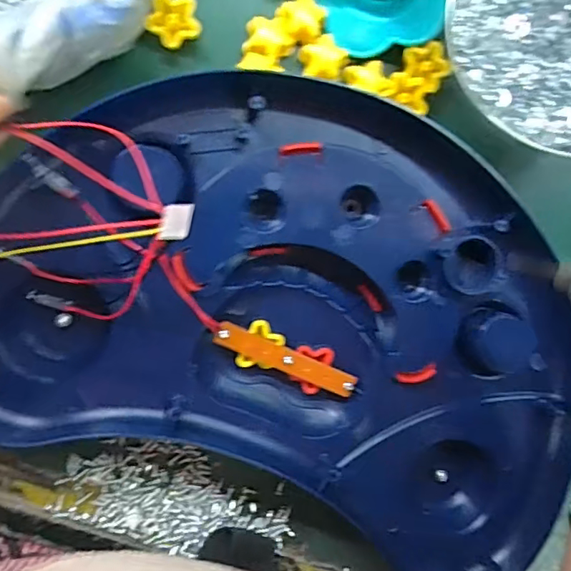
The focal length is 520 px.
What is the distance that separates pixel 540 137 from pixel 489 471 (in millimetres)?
192

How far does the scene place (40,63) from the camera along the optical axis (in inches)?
9.30

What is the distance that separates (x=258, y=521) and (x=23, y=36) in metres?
0.29

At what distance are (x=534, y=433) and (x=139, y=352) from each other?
0.23 meters

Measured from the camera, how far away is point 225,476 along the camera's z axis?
31.7 centimetres

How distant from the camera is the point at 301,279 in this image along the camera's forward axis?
0.973ft

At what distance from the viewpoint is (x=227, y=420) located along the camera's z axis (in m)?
0.29

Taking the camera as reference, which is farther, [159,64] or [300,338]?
[300,338]

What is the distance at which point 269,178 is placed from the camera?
0.27 meters

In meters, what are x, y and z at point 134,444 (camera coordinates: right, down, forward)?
(-0.089, 0.094, 0.307)

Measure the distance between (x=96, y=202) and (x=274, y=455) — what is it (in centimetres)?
16.4

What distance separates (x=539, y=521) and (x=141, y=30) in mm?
349

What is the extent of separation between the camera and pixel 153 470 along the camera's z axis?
310mm

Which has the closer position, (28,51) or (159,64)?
(28,51)

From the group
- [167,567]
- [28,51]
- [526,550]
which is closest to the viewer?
[28,51]

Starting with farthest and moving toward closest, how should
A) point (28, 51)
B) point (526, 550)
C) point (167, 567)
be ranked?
point (526, 550) > point (167, 567) > point (28, 51)

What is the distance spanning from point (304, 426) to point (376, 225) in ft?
0.39

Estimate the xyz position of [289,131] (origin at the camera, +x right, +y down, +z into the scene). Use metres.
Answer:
(0.002, -0.080, 0.271)

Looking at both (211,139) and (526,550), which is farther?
(526,550)

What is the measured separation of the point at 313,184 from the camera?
0.27 m

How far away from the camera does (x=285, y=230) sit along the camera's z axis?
274 mm

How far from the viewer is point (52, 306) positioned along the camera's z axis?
278 millimetres

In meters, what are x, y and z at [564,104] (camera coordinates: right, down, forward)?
(0.152, -0.098, 0.283)
